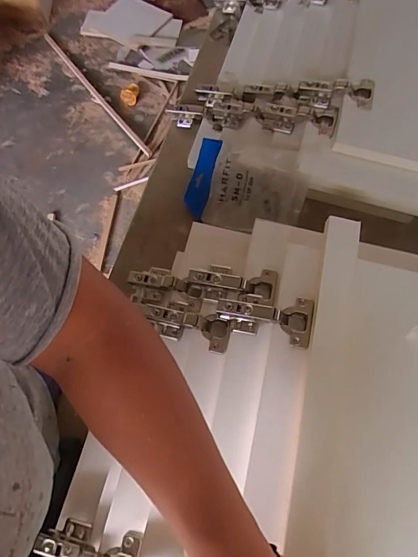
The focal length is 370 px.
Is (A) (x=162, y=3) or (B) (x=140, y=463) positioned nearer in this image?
(B) (x=140, y=463)

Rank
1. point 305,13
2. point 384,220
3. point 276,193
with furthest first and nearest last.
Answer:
point 305,13, point 384,220, point 276,193

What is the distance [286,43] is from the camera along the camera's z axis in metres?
0.870

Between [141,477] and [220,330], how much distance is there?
0.235m

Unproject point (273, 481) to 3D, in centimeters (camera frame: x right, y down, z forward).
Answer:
(6.4, 20.3, 36.8)

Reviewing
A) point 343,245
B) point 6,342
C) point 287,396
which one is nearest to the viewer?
point 6,342

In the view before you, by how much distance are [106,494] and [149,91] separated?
1.806m

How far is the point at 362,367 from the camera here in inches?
17.63

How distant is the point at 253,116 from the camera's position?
24.92 inches

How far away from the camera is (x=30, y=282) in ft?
0.678

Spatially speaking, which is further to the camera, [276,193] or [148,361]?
[276,193]

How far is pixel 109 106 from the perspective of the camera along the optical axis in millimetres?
1737

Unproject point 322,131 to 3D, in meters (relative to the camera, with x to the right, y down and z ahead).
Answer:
(0.177, -0.229, 0.571)

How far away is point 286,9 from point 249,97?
29.9 cm

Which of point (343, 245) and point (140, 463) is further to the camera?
point (343, 245)

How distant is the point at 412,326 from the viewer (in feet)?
1.440

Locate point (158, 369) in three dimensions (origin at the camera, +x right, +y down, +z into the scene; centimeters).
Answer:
(-3.5, 6.3, 25.5)

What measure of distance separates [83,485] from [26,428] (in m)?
0.147

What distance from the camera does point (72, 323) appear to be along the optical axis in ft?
0.758

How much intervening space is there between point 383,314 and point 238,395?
203mm

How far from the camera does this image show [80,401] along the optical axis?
250 mm

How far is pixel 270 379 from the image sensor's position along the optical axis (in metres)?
0.419

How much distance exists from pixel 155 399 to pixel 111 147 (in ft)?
5.350
